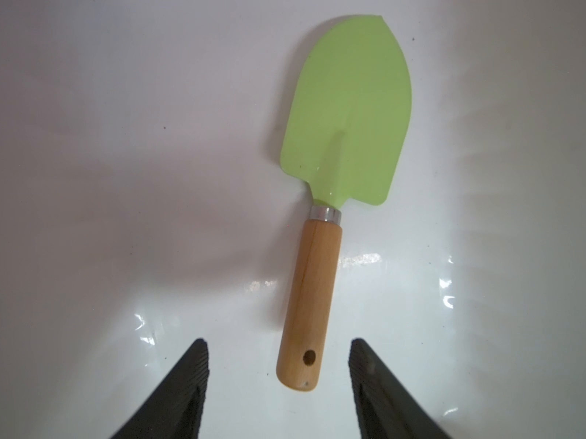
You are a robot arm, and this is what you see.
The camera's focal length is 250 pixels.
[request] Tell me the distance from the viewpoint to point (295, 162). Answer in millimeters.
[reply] The camera is 135 mm from point (295, 162).
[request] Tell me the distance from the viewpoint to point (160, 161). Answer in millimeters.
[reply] The camera is 131 mm from point (160, 161).
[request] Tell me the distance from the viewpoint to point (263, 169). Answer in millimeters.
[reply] The camera is 140 mm from point (263, 169).
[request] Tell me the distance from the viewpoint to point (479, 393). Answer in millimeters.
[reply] The camera is 165 mm from point (479, 393).
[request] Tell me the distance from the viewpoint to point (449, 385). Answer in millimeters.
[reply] The camera is 177 mm from point (449, 385).
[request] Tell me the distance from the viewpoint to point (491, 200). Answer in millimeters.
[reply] The camera is 137 mm from point (491, 200).
